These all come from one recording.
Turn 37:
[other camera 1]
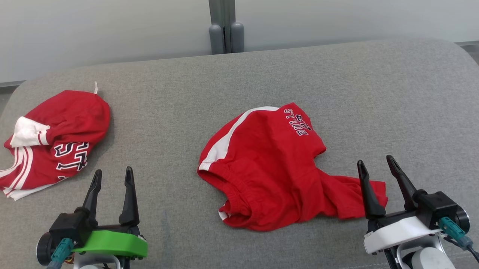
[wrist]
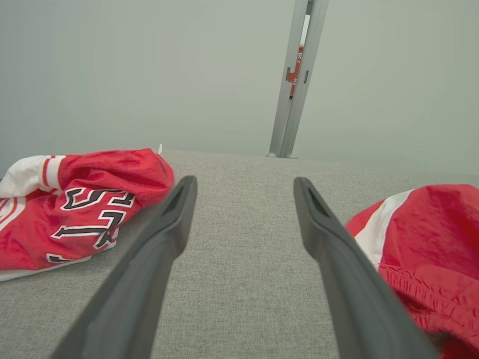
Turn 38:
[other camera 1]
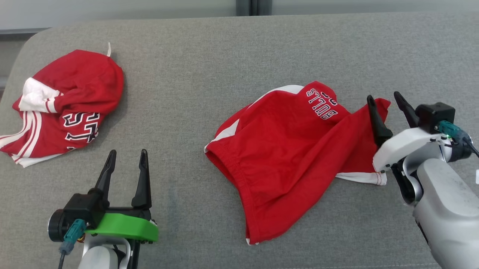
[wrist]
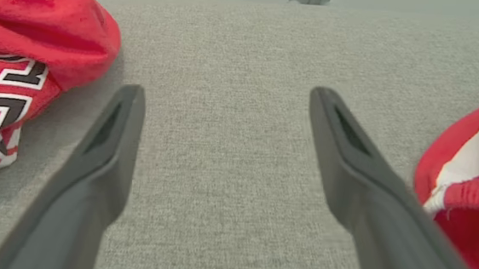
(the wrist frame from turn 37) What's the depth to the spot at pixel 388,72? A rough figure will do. The spot at pixel 388,72 lies at roughly 67 cm from the camera.
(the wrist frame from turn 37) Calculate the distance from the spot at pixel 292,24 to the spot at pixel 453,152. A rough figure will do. distance from the spot at pixel 292,24 to the spot at pixel 453,152 is roughly 71 cm
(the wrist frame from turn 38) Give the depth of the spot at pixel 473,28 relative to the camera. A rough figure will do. The camera sees the spot at pixel 473,28 at a depth of 41 cm.
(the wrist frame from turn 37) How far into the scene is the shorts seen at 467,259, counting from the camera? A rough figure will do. The shorts seen at 467,259 appears at a camera distance of 24 cm.
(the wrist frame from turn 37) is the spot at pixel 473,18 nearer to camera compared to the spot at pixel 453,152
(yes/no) Yes
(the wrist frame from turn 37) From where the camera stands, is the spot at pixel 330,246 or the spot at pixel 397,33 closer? Comparing how far the spot at pixel 330,246 and the spot at pixel 397,33 are from the camera, the nearer is the spot at pixel 330,246.
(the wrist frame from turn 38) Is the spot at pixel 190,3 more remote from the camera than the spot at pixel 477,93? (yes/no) Yes
